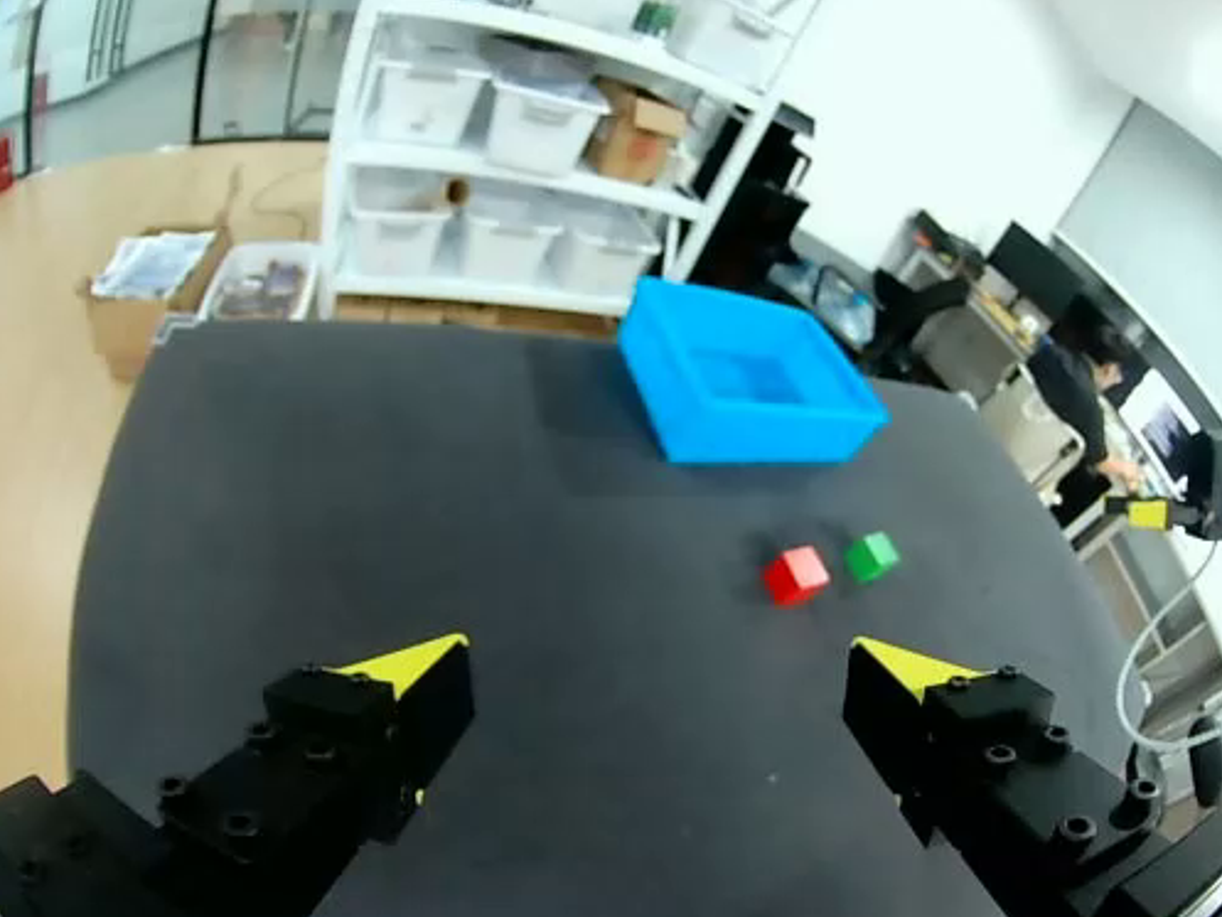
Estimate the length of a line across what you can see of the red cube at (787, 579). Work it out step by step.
True size ≈ 4.3 cm
Opposite edges: (768, 589), (821, 563)
Apparent size = √((821 − 768)² + (589 − 563)²) = 59 px
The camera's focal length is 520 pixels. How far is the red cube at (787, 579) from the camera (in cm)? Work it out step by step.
Distance = focal length × true size ÷ apparent size = 520 × 4.3 ÷ 59 = 37.9 cm
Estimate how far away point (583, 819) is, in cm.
20.8
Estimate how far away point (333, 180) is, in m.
1.01
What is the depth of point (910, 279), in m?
2.49
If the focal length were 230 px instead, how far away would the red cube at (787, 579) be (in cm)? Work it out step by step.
Distance = focal length × true size ÷ apparent size = 230 × 4.3 ÷ 59 = 16.8 cm
